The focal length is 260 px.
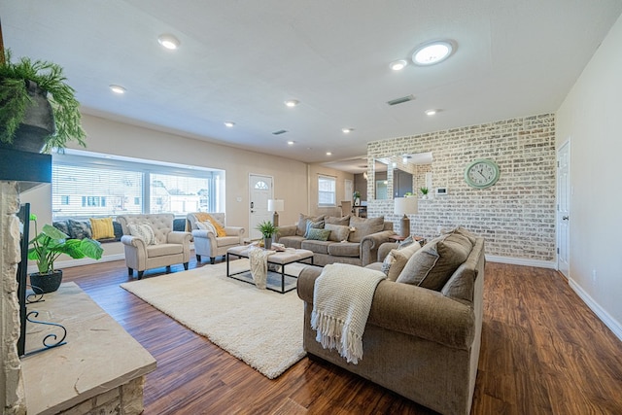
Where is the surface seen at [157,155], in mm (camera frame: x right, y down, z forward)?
(-3151, -1080, 5363)

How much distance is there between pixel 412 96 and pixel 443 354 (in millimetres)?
3370

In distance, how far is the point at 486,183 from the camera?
16.3 ft

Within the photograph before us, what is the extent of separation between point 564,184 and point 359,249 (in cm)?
325

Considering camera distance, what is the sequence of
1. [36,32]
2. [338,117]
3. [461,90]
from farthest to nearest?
1. [338,117]
2. [461,90]
3. [36,32]

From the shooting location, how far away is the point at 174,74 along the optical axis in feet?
9.96

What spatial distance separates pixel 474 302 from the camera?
135cm

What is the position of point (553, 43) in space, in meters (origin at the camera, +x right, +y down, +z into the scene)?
(2.28, -1.55, 2.45)

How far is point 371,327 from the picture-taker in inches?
59.3

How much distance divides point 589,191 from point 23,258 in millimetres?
4845

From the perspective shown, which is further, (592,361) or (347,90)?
(347,90)

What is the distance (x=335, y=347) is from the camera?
157 cm

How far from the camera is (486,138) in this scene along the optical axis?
4.94 meters

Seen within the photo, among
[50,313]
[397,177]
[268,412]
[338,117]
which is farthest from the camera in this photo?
[397,177]

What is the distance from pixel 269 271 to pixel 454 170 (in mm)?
4177

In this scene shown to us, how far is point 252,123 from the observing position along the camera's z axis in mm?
4879

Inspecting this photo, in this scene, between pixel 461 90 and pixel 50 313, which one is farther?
pixel 461 90

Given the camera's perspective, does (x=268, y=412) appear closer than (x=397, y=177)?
Yes

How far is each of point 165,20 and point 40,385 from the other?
252 centimetres

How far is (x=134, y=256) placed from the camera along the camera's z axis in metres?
3.75

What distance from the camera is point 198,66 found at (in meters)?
2.88

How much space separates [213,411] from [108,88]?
394cm

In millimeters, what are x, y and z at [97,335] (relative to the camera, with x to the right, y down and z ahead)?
(-1270, 764, 1551)
